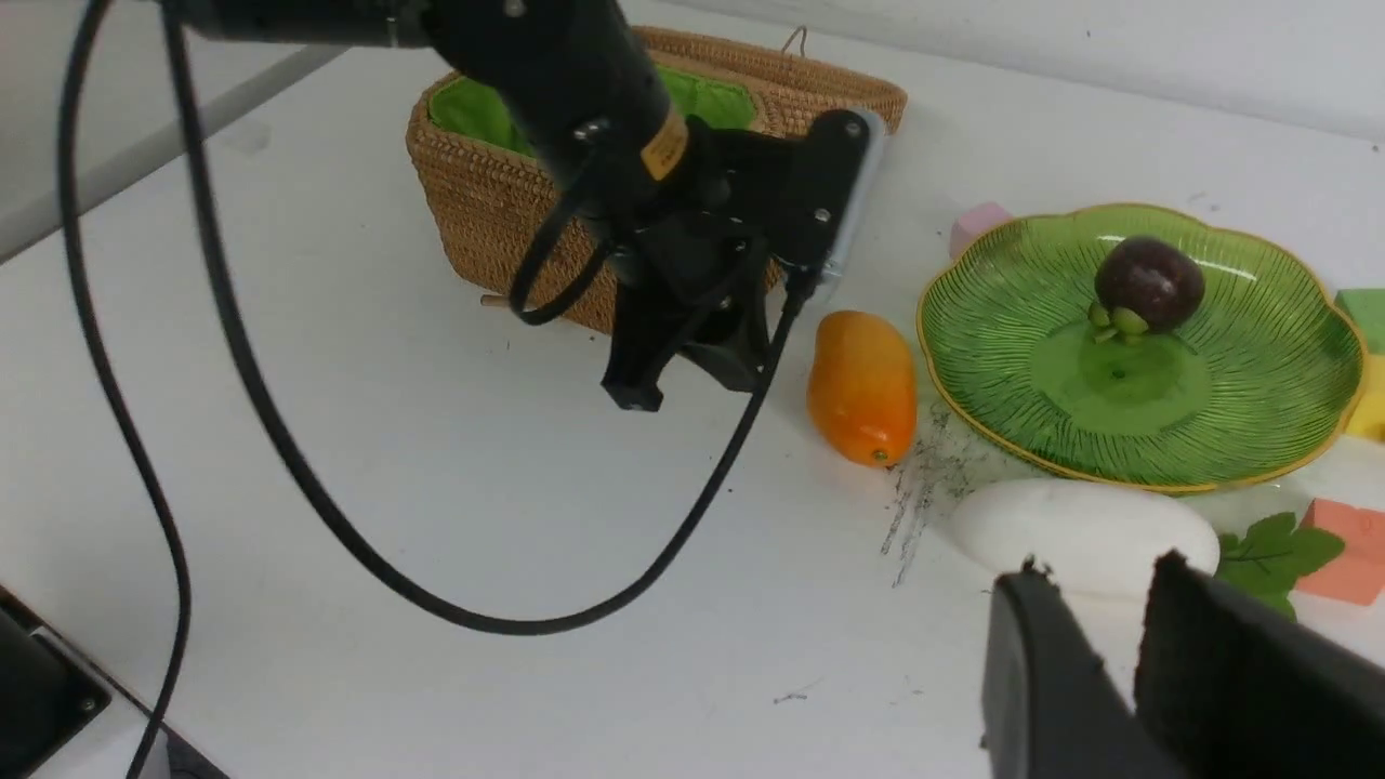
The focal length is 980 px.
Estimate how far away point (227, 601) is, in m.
0.588
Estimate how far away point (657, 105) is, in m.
0.362
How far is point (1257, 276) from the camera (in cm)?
63.4
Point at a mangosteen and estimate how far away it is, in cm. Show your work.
Position in the image: (1151, 285)
Endpoints: (1145, 334), (1148, 237)
Span in the image = sqrt((1148 - 1145)**2 + (334 - 237)**2) = 97 px
Actual span ~ 5.9 cm
Distance from the camera = focal length * actual span / span in the image = 980 * 5.9 / 97 = 59.6 cm
